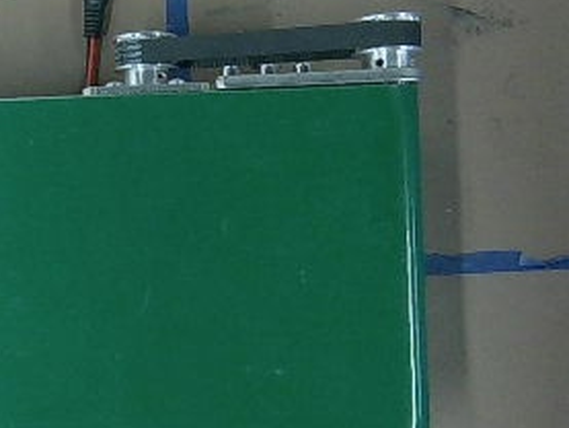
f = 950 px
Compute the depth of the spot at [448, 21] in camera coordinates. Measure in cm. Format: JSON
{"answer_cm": 45}
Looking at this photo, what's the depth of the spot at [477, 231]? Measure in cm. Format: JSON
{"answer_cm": 45}
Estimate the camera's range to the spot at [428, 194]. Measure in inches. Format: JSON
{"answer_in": 18}
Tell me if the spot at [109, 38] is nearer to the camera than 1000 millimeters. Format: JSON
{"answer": true}
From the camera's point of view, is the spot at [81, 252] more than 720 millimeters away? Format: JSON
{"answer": false}
